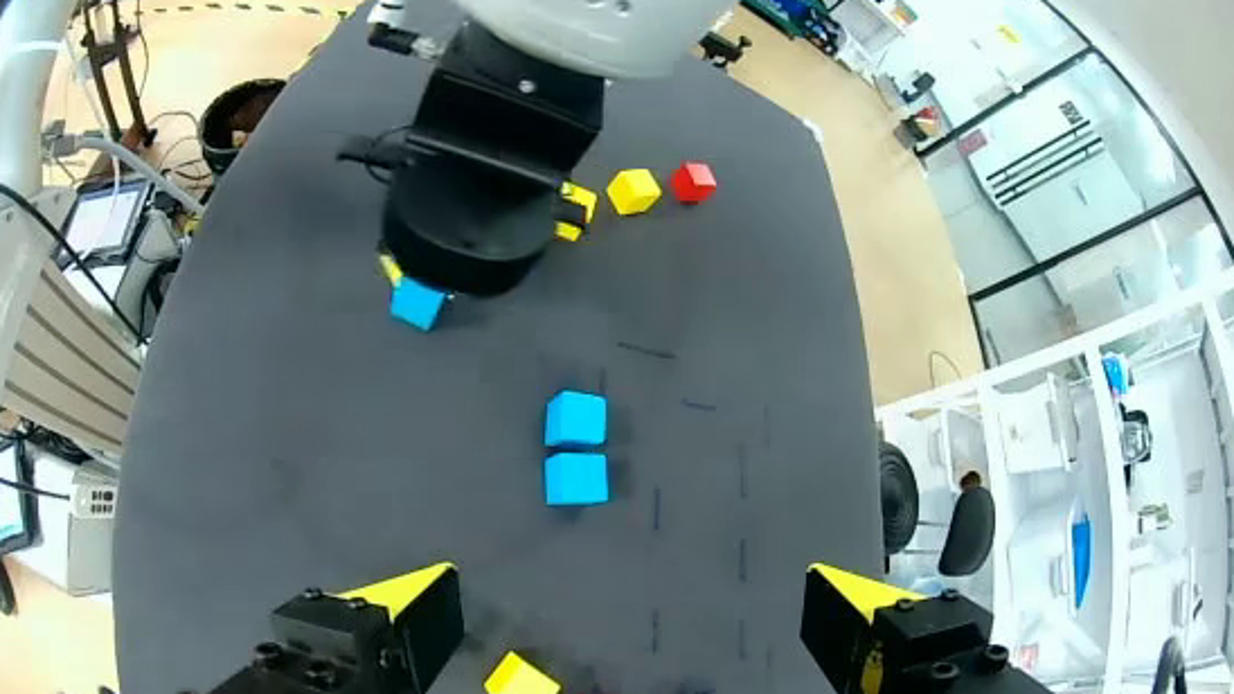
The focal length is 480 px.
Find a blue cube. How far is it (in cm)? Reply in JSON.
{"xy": [577, 478], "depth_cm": 28.8}
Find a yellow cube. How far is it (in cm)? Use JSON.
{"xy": [516, 686], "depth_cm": 23.1}
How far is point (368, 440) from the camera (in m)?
0.254
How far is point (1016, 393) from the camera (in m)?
1.197
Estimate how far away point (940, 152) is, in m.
3.237
